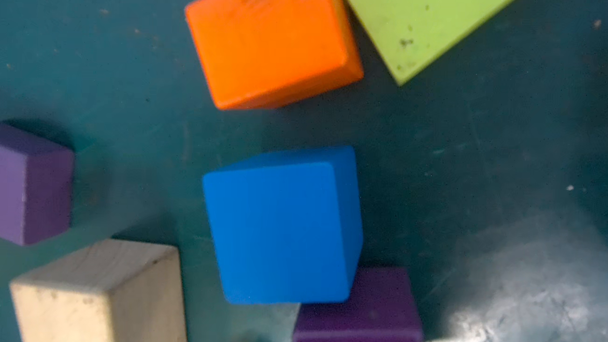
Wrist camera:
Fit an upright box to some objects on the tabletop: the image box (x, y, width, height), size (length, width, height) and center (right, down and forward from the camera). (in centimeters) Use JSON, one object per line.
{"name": "blue block", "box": [203, 147, 160, 157], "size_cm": [3.1, 3.1, 3.0], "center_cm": [-0.1, 1.0, 8.1]}

